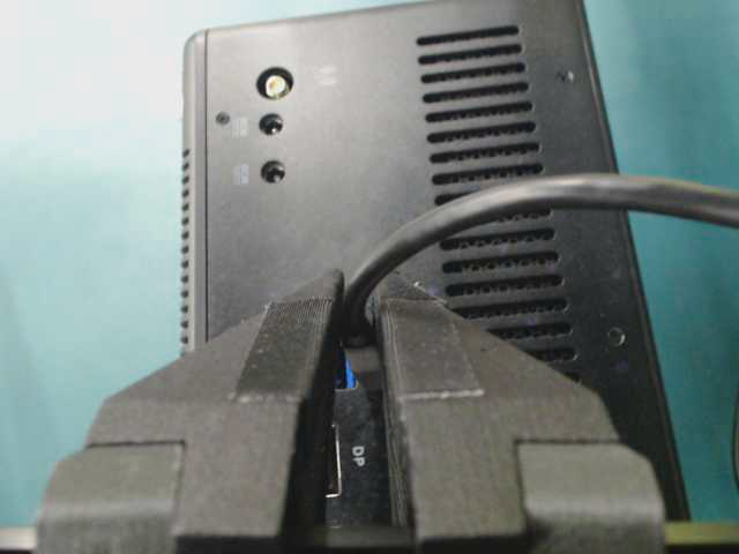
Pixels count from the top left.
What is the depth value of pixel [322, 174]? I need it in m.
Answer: 0.206
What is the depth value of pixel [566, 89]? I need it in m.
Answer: 0.207
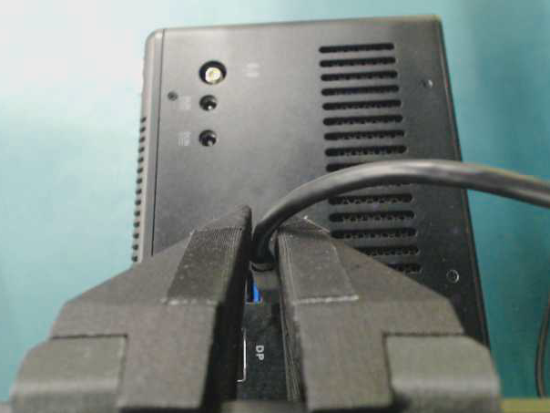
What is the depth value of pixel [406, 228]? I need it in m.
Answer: 0.207
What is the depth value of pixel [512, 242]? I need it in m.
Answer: 0.394
